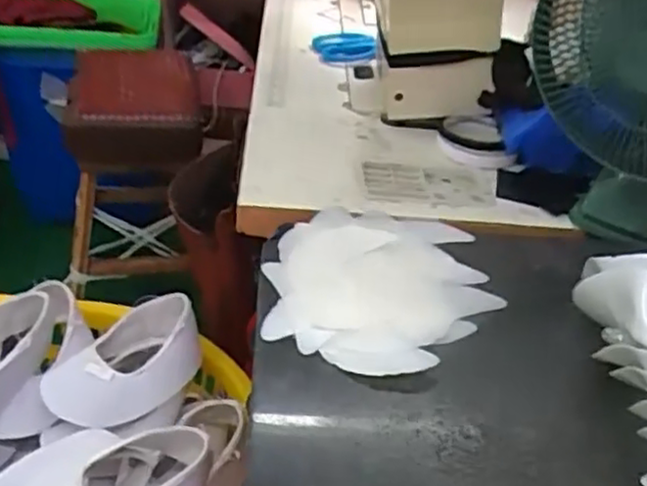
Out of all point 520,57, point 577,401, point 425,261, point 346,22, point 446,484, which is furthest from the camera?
point 346,22

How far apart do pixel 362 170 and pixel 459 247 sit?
0.633ft

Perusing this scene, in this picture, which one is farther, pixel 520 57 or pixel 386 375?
pixel 520 57

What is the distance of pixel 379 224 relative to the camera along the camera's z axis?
0.678 metres

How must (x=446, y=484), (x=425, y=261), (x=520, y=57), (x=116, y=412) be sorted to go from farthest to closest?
(x=520, y=57) → (x=116, y=412) → (x=425, y=261) → (x=446, y=484)

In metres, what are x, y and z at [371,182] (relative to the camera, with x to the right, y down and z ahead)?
(0.055, -0.069, 0.805)

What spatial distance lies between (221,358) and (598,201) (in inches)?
17.92

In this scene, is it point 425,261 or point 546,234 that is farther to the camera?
point 546,234

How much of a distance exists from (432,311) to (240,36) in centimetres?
172.1

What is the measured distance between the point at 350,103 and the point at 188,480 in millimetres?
559

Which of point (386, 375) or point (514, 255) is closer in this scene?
point (386, 375)

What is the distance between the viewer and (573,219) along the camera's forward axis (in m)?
0.740

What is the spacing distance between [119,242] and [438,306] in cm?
117.7

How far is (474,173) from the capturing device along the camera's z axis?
820 millimetres

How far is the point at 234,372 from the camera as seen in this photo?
81.5 cm

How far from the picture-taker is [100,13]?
1.788m

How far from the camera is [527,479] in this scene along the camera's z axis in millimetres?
452

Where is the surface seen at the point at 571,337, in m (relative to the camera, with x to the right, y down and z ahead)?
(0.204, 0.078, 0.568)

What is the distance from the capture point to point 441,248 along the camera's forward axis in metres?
0.665

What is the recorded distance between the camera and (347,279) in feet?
1.982

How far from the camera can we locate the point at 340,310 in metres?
0.571

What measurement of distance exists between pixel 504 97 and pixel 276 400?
0.518m

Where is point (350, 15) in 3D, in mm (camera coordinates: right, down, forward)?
(49, -399, 1250)
